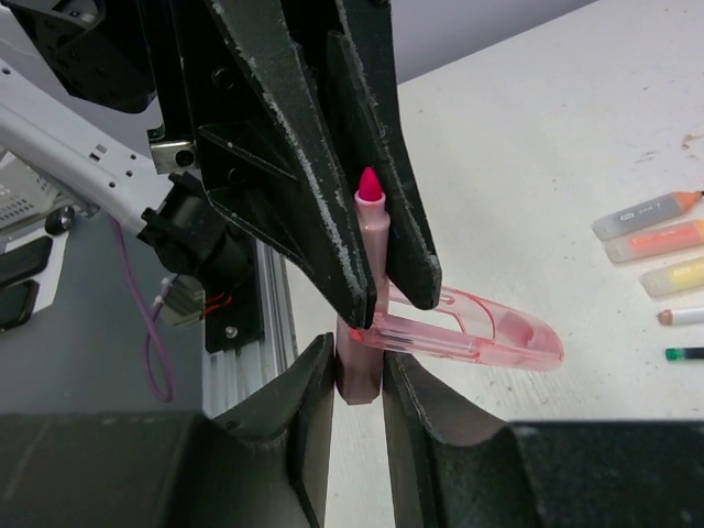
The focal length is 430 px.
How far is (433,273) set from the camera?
99 millimetres

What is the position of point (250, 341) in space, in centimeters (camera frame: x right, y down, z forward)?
(-12.2, 7.8, 47.7)

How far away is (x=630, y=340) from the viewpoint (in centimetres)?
36.4

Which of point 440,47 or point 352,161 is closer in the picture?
point 352,161

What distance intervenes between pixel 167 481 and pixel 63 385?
62.8 cm

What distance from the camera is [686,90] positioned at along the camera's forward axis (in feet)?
1.59

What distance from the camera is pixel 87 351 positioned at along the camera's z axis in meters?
0.55

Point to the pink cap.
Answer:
[484,336]

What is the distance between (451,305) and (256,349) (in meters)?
0.39

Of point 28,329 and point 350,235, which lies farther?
point 28,329

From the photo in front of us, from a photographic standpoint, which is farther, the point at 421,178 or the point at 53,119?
the point at 421,178

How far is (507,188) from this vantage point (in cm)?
49.0

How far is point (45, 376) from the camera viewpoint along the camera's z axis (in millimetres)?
549

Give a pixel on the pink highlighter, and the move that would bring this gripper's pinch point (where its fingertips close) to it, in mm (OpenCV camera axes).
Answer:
(374, 253), offset (5, -22, -47)

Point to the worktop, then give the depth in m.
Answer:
(572,132), 0.503 m

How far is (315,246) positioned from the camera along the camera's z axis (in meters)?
0.10

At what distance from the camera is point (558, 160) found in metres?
0.49

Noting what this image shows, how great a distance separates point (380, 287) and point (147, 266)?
1.903ft

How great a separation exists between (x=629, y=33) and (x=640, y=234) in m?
0.34

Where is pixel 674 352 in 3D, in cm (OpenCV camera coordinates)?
(25.2, 6.6, 34.4)
